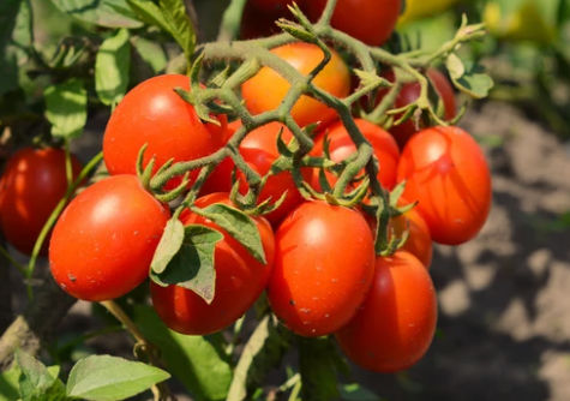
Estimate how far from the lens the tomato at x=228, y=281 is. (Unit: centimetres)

51.8 cm

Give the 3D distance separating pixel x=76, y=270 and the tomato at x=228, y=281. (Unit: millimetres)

64 mm

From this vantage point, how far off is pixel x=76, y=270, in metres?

0.508 m

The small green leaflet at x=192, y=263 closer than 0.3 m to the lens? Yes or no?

no

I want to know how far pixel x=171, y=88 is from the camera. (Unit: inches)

21.0 in

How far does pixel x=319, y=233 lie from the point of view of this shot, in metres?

0.535 m

